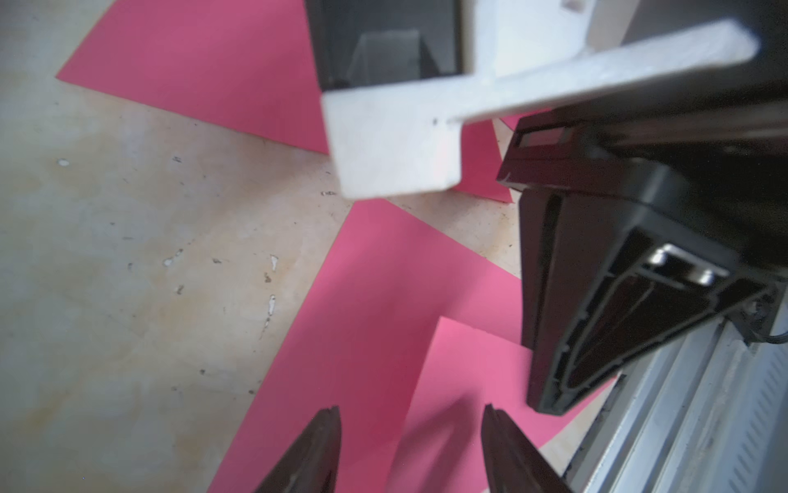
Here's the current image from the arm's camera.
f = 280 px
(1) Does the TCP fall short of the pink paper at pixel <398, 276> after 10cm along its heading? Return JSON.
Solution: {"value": false}
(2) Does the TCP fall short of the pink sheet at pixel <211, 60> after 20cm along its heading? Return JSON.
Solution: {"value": false}
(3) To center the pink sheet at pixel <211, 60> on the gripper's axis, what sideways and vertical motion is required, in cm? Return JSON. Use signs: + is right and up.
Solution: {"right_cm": -10.5, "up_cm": 11.0}
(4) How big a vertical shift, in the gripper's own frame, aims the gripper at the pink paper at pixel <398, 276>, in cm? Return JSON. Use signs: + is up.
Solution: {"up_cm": 0.3}
